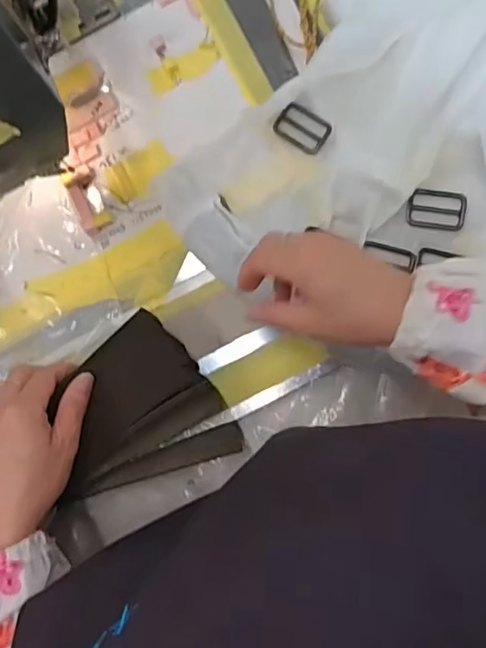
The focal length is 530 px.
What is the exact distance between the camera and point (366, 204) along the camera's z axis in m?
0.414

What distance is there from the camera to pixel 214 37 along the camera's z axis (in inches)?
17.58

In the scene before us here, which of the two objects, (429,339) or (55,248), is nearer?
(429,339)

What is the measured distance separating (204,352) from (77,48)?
290 mm

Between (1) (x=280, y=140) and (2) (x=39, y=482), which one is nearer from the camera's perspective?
(2) (x=39, y=482)

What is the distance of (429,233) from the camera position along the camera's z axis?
1.383 ft

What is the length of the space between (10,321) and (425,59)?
379 mm

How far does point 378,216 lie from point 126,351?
221 mm

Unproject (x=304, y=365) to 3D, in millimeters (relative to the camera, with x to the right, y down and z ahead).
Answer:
(48, 33, 428)

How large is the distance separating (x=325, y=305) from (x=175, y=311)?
0.513 feet

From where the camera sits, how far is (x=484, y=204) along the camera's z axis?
0.415 meters

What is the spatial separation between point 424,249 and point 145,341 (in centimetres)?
23.0

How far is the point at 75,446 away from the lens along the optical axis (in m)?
0.369

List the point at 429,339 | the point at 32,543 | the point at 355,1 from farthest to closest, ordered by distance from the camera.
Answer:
the point at 355,1 → the point at 32,543 → the point at 429,339

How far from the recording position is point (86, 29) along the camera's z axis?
1.495 ft

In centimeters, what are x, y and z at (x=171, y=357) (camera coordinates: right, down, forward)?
(-5.6, 2.6, 40.9)

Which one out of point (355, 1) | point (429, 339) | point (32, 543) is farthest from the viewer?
point (355, 1)

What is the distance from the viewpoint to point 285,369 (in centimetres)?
43.1

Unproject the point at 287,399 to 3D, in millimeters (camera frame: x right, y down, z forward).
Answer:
(34, 60, 422)

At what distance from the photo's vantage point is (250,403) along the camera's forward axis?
0.420 meters

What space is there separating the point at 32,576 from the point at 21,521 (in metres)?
0.034

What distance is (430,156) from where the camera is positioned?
0.404 meters

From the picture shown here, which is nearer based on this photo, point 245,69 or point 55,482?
point 55,482
